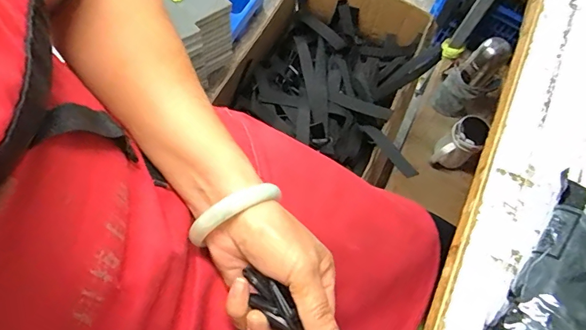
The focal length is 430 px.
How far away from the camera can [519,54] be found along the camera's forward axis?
0.432m

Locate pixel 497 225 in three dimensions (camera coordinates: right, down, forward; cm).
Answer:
(17.2, 5.0, 35.9)

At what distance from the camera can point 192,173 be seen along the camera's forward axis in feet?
0.984

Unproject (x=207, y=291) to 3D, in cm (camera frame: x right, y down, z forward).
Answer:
(-6.3, 9.3, 31.2)

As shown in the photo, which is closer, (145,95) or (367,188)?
(145,95)

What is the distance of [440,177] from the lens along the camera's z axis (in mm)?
1007

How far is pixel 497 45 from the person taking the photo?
2.793ft

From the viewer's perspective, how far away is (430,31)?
2.924 ft

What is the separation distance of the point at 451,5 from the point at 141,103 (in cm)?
103.7

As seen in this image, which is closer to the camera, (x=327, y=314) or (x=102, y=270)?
(x=102, y=270)

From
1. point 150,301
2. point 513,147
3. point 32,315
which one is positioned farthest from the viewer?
point 513,147

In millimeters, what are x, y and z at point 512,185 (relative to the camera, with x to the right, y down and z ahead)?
(191, 17, 373)

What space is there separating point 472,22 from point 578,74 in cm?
76.3

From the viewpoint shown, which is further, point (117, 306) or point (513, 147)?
point (513, 147)

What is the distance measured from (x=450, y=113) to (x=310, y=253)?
0.876 meters

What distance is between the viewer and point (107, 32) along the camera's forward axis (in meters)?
0.302

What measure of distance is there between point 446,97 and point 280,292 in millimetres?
870

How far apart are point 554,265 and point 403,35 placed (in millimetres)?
729

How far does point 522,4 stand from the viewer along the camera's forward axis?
1042 mm

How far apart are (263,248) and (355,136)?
577mm

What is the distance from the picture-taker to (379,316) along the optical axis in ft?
1.385

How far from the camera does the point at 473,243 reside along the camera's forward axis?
350 millimetres

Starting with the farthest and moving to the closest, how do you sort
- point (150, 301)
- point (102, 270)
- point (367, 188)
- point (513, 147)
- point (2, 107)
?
point (367, 188) → point (513, 147) → point (150, 301) → point (102, 270) → point (2, 107)
